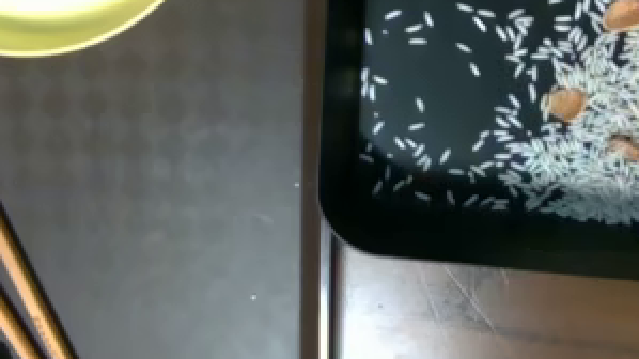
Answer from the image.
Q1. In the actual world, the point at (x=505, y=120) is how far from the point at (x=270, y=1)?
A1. Approximately 10.6 cm.

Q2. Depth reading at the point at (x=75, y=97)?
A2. Approximately 30.2 cm.

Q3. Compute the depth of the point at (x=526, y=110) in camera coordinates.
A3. The point at (x=526, y=110) sits about 27.1 cm away.

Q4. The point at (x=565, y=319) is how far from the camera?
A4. That's 29.6 cm.

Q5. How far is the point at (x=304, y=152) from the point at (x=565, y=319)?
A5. Approximately 13.3 cm.

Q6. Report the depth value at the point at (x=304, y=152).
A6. The point at (x=304, y=152) sits about 29.1 cm away.

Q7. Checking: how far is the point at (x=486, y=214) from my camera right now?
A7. It's about 28.5 cm away.

